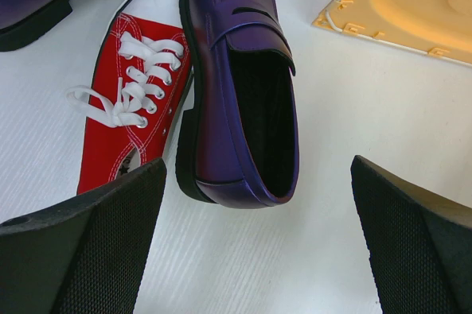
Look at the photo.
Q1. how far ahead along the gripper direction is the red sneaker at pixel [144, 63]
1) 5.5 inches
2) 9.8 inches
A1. 1) 5.5 inches

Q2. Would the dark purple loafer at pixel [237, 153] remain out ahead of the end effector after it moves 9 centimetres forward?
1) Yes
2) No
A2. 2) No

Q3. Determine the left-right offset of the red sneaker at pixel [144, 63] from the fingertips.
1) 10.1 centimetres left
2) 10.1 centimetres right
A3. 1) 10.1 centimetres left

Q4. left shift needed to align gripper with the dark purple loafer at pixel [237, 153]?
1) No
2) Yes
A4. 2) Yes

